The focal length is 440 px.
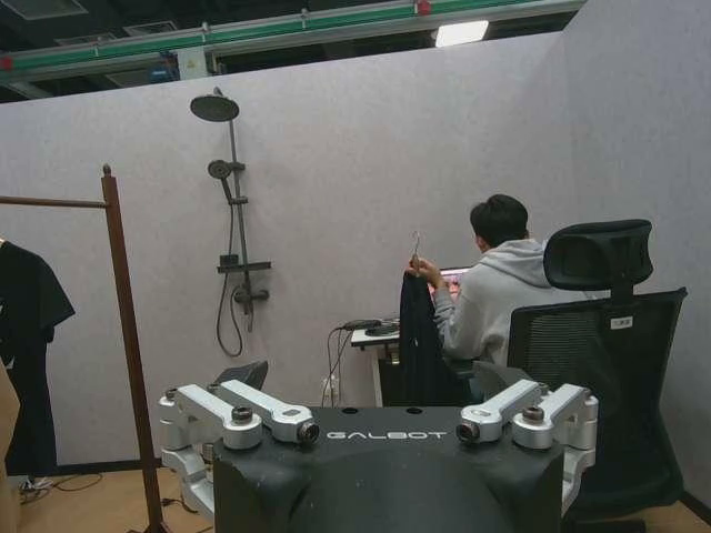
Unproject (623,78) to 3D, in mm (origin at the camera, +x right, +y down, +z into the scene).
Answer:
(1166, -824, 1849)

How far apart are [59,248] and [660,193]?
10.018 feet

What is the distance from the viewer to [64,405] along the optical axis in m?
2.581

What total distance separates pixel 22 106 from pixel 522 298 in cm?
284.8

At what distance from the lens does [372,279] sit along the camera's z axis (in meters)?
2.451

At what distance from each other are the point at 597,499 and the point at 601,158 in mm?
1567

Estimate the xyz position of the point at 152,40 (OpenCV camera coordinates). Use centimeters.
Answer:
(-188.1, -218.0, 408.4)

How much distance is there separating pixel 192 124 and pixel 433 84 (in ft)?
4.500

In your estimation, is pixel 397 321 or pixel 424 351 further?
pixel 397 321

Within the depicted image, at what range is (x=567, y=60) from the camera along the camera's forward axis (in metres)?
2.298

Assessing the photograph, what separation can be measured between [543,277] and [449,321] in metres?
0.352

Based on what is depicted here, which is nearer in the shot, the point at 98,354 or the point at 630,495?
the point at 630,495

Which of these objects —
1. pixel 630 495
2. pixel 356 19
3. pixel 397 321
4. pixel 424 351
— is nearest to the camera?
pixel 630 495

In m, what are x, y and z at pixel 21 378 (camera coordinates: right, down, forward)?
(-0.928, 0.304, 1.214)

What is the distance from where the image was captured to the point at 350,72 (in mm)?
2404

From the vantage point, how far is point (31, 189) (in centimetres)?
252.6

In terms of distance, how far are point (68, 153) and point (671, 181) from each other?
3.007 meters

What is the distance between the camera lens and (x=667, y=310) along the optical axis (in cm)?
110.3

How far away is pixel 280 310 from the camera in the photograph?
248.6 cm

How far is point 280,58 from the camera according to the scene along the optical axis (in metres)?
4.932

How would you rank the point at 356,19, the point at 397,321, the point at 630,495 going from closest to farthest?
the point at 630,495, the point at 397,321, the point at 356,19

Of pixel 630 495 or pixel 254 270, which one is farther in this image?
pixel 254 270

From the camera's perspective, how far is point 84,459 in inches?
101.91
